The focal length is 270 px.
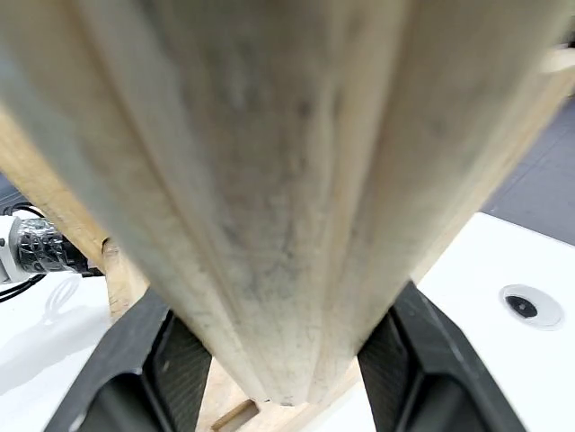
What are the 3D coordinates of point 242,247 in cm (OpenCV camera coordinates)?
(-0.7, 0.2, 4.7)

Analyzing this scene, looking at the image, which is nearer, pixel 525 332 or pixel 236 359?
pixel 236 359

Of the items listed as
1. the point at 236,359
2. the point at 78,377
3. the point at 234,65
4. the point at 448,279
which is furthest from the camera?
the point at 448,279

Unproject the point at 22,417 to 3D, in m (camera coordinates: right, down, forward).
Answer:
(-0.240, 0.167, 0.239)

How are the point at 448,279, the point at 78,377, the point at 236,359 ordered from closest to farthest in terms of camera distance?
the point at 78,377, the point at 236,359, the point at 448,279

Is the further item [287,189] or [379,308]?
[379,308]

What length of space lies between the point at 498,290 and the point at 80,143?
387 mm

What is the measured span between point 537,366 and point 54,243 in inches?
18.54

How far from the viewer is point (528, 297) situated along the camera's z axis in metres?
0.30

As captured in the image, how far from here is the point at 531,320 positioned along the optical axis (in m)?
0.28

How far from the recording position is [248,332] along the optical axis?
0.07m

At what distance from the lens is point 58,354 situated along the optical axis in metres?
0.29

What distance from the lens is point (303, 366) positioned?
0.257ft

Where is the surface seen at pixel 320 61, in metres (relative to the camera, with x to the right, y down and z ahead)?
(0.004, -0.019, 0.030)

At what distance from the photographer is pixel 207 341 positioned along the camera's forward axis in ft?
0.23

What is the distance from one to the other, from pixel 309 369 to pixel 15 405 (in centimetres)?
33.2

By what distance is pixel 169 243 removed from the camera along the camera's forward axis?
0.157 ft

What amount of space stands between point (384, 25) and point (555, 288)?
1.335 ft

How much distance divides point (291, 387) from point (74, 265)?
291mm

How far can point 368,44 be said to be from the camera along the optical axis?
3.0 cm

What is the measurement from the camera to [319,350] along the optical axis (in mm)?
72

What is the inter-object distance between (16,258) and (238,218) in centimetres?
35.1

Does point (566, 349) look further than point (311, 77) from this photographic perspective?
Yes
